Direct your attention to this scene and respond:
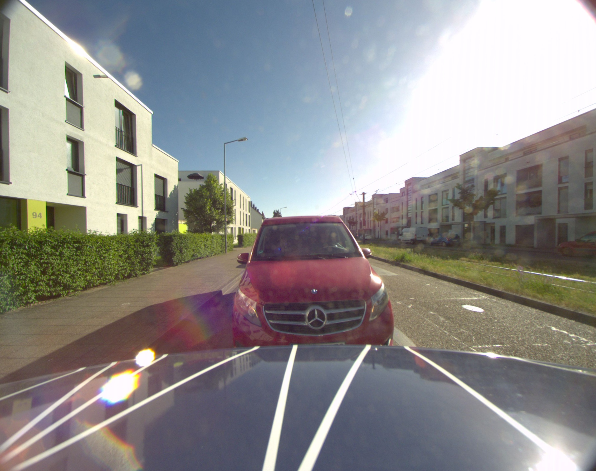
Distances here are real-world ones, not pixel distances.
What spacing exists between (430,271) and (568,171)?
81.6ft

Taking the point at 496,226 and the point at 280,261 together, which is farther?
the point at 496,226

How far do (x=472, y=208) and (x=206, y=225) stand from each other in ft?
86.1

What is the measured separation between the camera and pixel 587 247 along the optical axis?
43.6ft

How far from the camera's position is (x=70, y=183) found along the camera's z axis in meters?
8.59

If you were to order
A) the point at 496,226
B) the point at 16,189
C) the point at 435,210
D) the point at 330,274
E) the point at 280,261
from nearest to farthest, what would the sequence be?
the point at 330,274, the point at 280,261, the point at 16,189, the point at 496,226, the point at 435,210

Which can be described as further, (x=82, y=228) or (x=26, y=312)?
(x=82, y=228)

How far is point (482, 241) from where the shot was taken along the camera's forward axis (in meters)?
26.8

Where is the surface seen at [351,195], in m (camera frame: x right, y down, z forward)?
(7.47, -5.52, 30.47)

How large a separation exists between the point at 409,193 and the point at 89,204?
51.8 m

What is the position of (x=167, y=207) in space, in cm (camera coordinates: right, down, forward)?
(-918, -198, 1514)

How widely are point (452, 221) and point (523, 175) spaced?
35.7 ft

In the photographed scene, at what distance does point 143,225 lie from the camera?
12.8 metres

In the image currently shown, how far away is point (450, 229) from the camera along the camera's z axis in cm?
3246

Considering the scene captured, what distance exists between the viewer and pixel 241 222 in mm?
36995

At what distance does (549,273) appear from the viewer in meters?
8.66

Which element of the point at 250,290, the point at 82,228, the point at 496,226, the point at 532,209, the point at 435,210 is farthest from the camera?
the point at 435,210

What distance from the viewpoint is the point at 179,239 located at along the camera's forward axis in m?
9.90

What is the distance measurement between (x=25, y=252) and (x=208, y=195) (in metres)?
12.7

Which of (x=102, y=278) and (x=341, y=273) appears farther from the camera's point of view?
(x=102, y=278)

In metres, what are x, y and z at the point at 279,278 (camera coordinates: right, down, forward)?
(-0.23, 0.53, 2.62)

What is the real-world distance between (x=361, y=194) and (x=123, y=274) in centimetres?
2871

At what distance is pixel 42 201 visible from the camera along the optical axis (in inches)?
297
